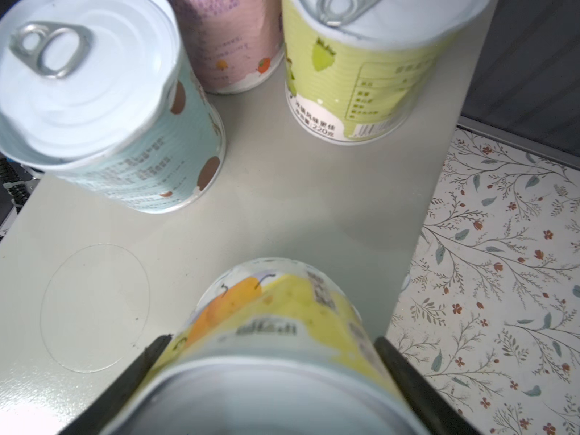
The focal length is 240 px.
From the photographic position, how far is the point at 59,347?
0.390ft

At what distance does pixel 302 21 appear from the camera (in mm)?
85

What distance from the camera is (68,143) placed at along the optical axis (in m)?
0.08

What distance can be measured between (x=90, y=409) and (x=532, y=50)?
0.61 m

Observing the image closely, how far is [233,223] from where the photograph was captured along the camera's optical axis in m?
0.13

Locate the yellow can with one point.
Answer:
(276, 301)

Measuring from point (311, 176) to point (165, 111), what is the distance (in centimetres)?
7.9

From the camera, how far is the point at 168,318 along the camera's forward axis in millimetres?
122

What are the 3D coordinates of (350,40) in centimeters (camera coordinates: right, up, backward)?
(2.0, 5.5, -8.1)

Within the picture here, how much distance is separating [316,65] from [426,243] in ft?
1.53

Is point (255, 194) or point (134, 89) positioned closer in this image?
point (134, 89)

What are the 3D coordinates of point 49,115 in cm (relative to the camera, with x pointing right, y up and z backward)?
(-8.5, 3.4, -7.9)

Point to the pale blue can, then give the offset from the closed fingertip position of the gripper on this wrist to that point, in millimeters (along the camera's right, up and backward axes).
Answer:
(99, 112), offset (-57, 82, 17)

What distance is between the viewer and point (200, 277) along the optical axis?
0.412ft

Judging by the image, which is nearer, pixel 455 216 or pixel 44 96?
pixel 44 96

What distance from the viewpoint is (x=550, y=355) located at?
44.1 centimetres

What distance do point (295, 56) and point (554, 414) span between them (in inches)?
24.78

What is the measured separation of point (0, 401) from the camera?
0.373 ft

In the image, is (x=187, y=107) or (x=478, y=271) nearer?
(x=187, y=107)
